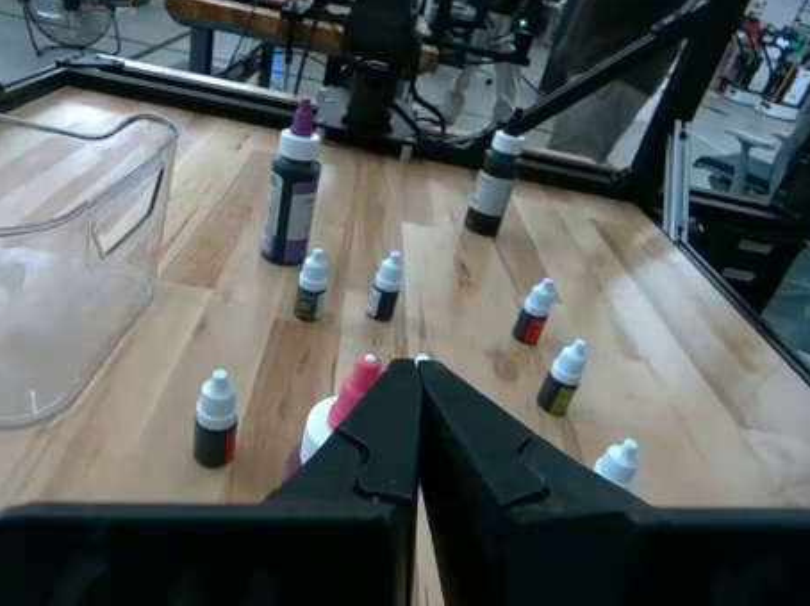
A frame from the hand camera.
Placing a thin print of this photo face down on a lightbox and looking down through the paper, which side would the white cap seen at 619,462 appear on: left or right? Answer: Left.
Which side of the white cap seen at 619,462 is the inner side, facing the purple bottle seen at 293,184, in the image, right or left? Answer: Left.
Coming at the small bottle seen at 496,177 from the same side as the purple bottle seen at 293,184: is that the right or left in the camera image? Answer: Left.
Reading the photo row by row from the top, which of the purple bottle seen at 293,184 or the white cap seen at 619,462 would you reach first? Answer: The purple bottle.
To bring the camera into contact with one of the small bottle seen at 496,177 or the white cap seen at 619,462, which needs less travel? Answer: The white cap.
